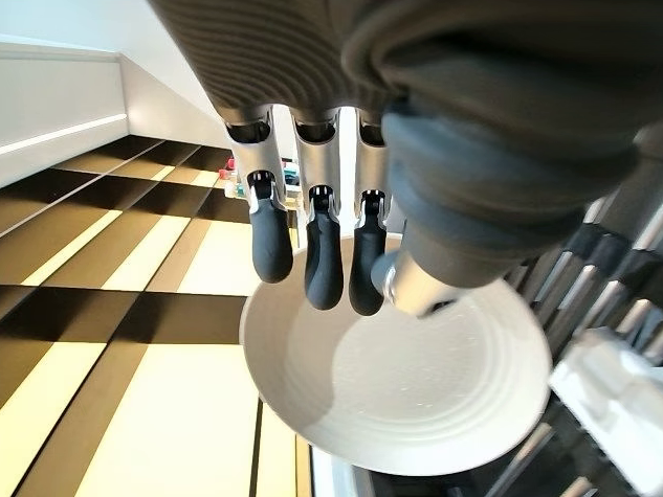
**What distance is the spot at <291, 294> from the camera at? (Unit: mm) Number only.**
284

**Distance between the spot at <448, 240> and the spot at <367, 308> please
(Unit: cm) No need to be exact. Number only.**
6

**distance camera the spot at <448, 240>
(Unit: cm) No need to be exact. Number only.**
8

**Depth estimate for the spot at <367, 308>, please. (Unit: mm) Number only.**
136

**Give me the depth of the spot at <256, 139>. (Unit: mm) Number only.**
117

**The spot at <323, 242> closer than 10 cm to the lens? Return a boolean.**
false

